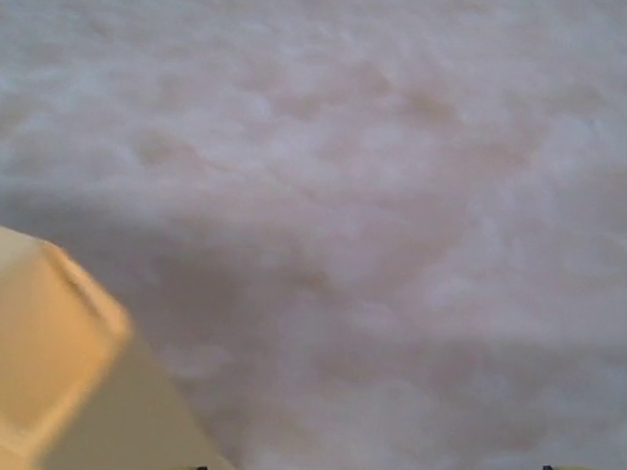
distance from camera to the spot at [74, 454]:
14.7 centimeters
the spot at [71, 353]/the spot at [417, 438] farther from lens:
The spot at [417, 438]
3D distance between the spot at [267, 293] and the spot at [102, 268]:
9.4 centimeters
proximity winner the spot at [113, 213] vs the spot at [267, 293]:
The spot at [267, 293]
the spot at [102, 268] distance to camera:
30.9 centimeters
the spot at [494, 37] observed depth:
36.4 centimeters
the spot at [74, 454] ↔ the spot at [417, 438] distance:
12.3 centimeters
